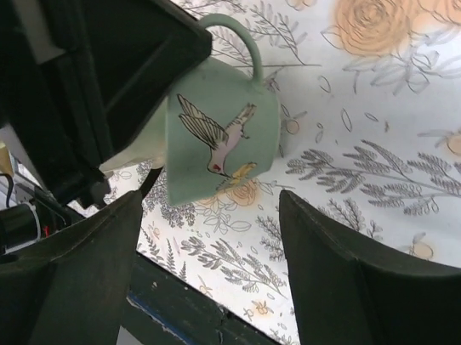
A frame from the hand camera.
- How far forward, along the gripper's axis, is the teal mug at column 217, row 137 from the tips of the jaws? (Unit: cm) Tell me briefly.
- Roughly 2.9 cm ahead of the tips.
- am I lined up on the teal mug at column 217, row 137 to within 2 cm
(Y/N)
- Y
